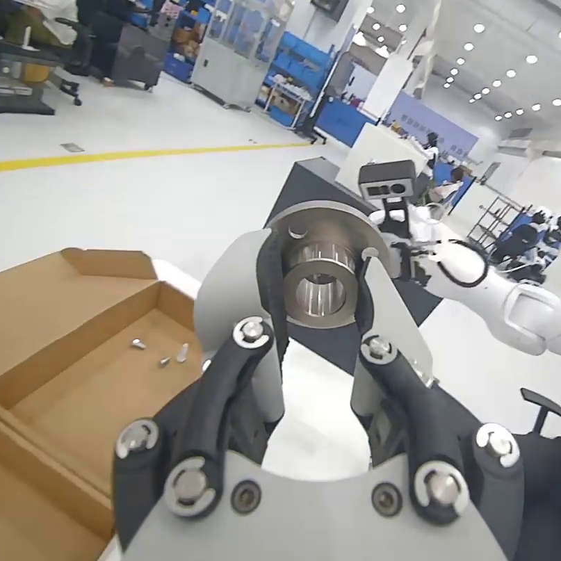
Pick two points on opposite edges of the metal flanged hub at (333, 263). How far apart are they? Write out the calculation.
True size ~ 5.2 cm
Edge pixels: (321, 200), (346, 324)
Apparent size = sqrt((346 - 321)**2 + (324 - 200)**2) = 126 px
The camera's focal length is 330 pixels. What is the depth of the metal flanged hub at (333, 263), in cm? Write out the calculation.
Distance from the camera = focal length * true size / apparent size = 330 * 5.2 / 126 = 13.6 cm
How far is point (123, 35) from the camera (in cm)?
364.3
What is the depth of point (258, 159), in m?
4.503
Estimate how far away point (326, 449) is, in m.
0.570
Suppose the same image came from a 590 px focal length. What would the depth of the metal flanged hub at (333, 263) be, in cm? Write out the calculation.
Distance from the camera = focal length * true size / apparent size = 590 * 5.2 / 126 = 24.3 cm
